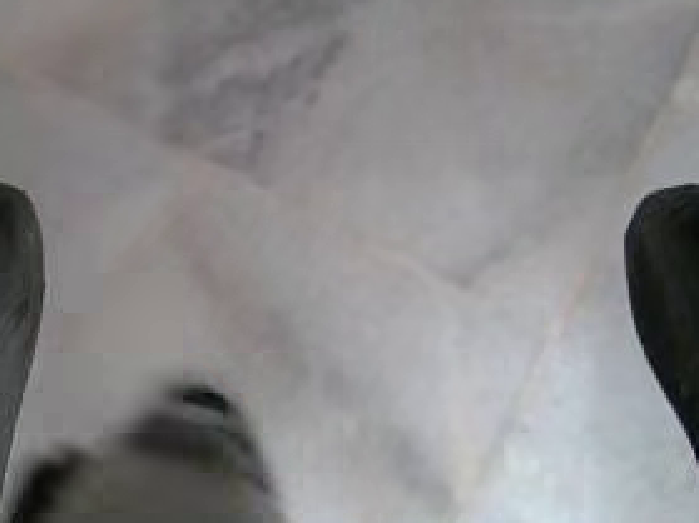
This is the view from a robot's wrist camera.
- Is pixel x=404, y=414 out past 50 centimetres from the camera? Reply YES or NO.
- YES
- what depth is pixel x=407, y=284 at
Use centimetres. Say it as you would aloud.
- sixty-seven centimetres
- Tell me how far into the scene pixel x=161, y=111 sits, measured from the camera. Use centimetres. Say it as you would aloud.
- sixty-six centimetres
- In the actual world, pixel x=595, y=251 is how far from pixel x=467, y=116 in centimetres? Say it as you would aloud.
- twelve centimetres
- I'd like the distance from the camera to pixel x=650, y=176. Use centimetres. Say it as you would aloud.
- sixty-nine centimetres
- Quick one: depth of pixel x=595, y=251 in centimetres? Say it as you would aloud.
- sixty-eight centimetres
